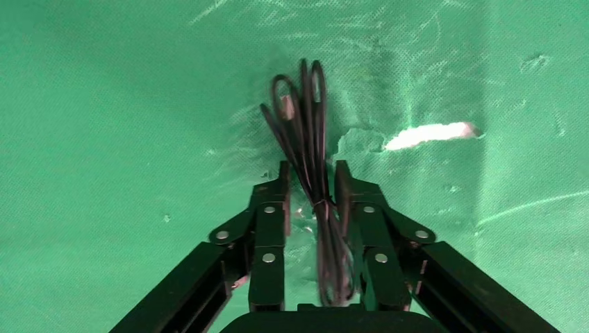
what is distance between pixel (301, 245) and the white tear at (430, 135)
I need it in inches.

3.8

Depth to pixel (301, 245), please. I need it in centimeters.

17.9

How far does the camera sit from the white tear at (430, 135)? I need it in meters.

0.168

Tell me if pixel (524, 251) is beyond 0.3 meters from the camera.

no

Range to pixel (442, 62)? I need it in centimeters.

15.9

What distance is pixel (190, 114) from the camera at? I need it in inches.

6.3

